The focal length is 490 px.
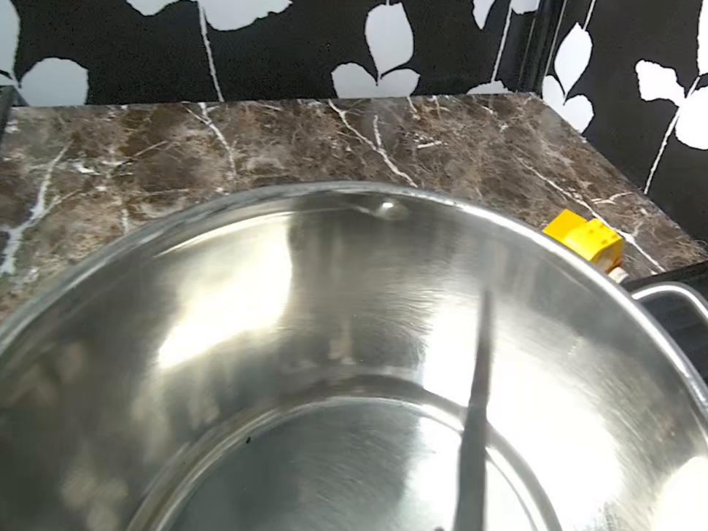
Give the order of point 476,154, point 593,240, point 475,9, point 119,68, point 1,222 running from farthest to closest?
point 475,9 > point 119,68 > point 476,154 > point 1,222 > point 593,240

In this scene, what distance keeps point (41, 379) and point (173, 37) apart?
57.3 cm

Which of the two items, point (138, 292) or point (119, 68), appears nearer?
point (138, 292)

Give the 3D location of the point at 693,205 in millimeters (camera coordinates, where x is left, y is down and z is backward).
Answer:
(-432, -72, -555)

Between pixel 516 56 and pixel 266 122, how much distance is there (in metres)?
0.44

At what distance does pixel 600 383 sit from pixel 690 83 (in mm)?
502

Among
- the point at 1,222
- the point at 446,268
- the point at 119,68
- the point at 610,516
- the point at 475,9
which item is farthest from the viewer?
the point at 475,9

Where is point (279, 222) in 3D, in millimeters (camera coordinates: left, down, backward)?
(35, -20, -259)

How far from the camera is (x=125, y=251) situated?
0.724ft

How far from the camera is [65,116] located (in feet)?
2.05

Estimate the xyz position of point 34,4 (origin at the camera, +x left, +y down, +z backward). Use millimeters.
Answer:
(341, -268, -624)

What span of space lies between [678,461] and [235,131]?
0.57 m

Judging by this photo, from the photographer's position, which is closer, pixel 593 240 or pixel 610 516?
pixel 610 516

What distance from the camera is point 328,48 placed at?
0.73m

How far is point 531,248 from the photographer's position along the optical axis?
24.1 centimetres

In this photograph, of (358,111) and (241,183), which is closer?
(241,183)

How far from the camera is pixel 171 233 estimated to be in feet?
0.76

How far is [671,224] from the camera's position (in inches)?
21.42

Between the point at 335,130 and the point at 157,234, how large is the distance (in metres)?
0.45

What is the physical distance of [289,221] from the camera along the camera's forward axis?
261 mm

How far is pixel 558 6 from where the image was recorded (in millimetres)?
739

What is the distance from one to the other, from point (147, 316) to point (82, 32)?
537 mm

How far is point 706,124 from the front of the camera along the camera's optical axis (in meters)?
0.53
